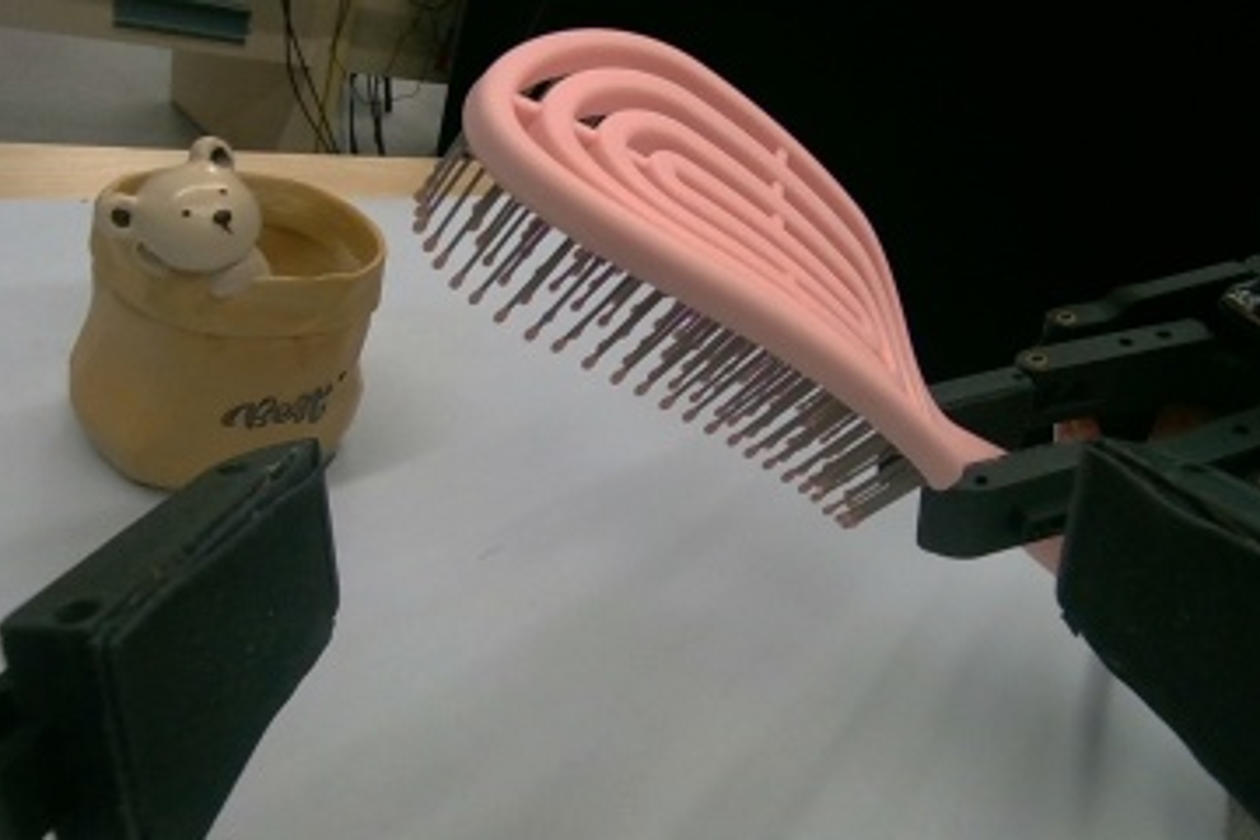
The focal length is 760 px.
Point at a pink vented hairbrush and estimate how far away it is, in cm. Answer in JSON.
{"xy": [635, 211], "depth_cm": 11.9}
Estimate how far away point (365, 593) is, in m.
0.23
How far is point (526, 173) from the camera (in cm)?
11.5
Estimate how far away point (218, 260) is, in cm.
18.6
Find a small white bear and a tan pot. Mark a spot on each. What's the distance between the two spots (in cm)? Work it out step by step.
Small white bear: pixel (190, 222), depth ~ 17.8 cm
Tan pot: pixel (211, 376), depth ~ 20.9 cm
Difference across the image ~ 3.6 cm
Depth difference = 20.9 - 17.8 = 3.1 cm
Straight-line distance = sqrt(difference across the image**2 + depth difference**2) = sqrt(3.6**2 + 3.1**2) = 4.8 cm
